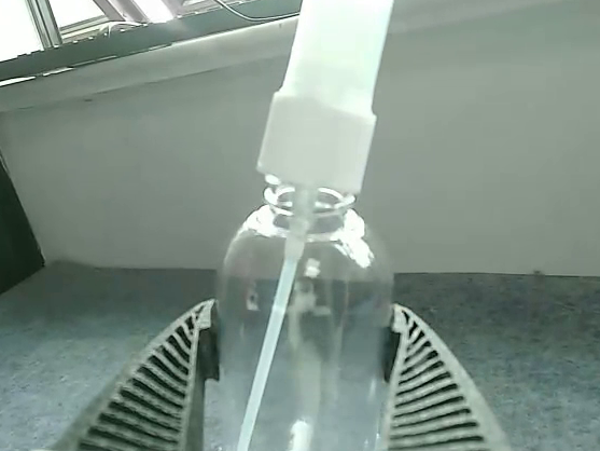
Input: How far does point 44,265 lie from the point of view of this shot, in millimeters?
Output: 761 mm
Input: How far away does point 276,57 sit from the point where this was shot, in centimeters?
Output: 47.8 cm
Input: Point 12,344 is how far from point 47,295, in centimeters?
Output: 11.9 cm
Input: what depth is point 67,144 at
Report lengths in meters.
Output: 0.641 m
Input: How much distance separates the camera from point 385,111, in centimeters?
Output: 46.2 cm
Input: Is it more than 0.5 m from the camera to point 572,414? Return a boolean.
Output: false
